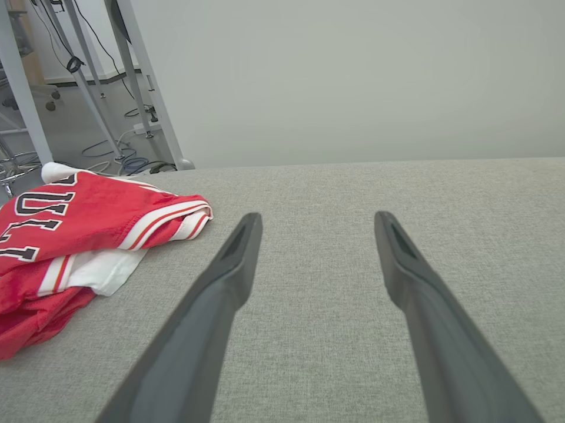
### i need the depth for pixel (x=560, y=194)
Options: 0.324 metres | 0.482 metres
0.324 metres

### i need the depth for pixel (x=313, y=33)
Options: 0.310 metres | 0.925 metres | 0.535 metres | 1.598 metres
0.535 metres

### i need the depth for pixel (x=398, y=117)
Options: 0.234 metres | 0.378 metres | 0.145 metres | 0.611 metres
0.611 metres

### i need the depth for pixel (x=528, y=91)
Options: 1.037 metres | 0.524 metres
0.524 metres

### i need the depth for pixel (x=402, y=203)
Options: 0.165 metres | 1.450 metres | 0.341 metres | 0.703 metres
0.341 metres

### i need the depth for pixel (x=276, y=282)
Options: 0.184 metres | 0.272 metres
0.272 metres

